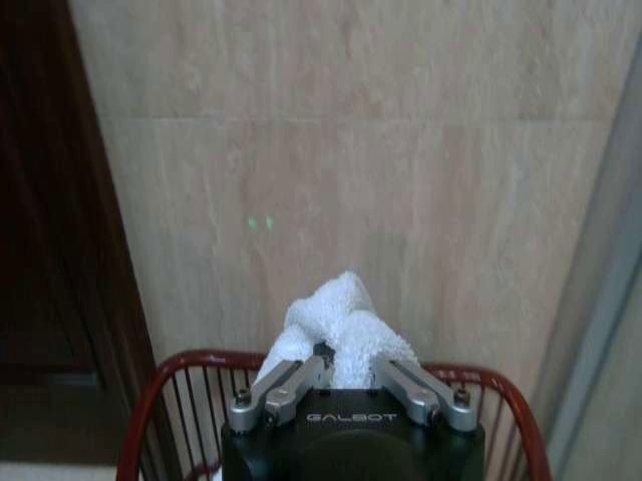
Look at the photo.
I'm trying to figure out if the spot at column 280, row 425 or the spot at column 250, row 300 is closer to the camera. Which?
The spot at column 280, row 425.

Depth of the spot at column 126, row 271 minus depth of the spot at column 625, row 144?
9.8 cm.

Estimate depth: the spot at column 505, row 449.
36.9 cm.

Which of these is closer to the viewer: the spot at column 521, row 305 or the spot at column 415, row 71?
The spot at column 415, row 71.

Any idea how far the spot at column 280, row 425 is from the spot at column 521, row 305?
30.3 cm.

